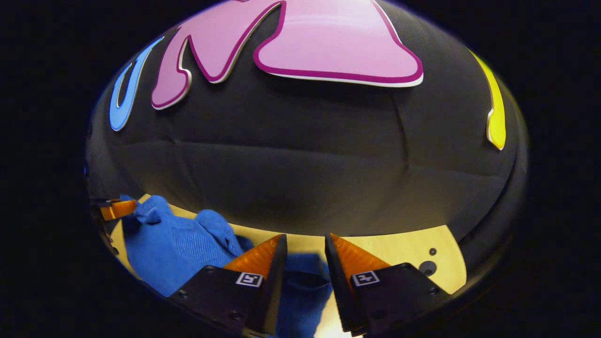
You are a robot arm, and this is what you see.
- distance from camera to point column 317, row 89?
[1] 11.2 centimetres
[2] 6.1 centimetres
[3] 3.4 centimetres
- 1
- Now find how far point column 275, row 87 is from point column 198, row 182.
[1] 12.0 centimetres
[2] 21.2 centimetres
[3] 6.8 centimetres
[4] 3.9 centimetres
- 2
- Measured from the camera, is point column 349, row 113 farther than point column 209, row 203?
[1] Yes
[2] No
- 2
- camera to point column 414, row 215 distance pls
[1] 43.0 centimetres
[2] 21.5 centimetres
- 2
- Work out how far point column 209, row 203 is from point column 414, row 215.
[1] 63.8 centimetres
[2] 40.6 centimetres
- 2
